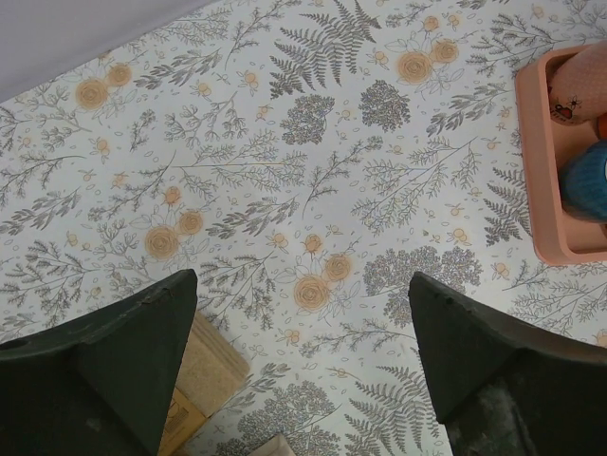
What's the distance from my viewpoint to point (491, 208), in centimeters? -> 41.6
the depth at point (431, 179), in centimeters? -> 42.1
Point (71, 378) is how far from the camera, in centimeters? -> 7.0
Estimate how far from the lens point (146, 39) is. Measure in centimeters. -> 44.7
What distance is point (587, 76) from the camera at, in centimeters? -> 34.5
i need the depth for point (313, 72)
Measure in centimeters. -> 43.6
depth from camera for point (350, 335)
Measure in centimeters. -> 41.1
